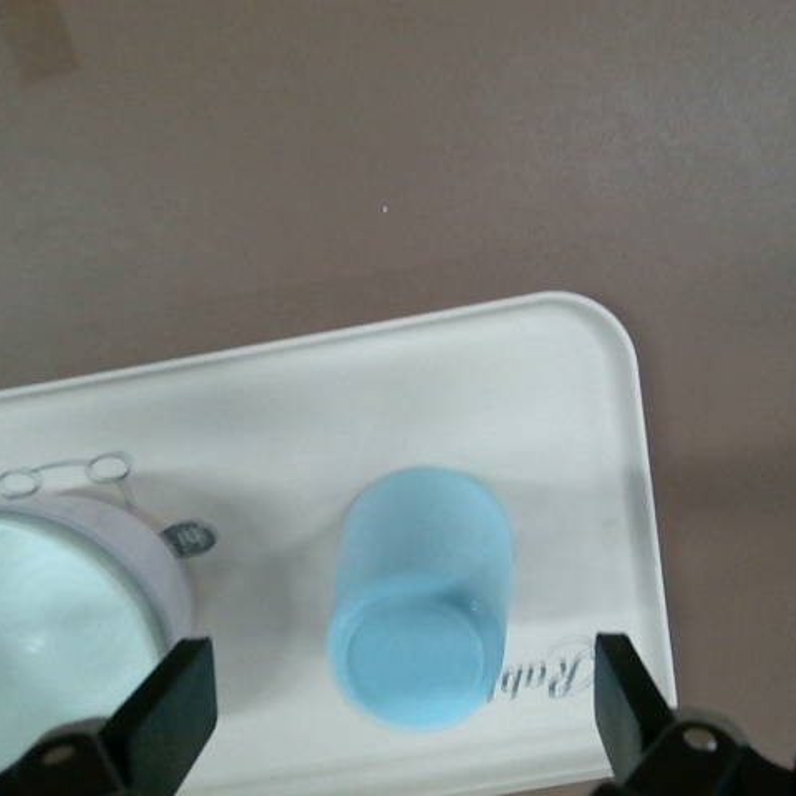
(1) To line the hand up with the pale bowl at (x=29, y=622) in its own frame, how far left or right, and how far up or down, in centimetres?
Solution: 16.8 left, 4.0 down
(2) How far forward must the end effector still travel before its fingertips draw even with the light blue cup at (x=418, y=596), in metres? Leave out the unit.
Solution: 0.029
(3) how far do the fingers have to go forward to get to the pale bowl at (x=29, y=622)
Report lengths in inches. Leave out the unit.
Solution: 4.1
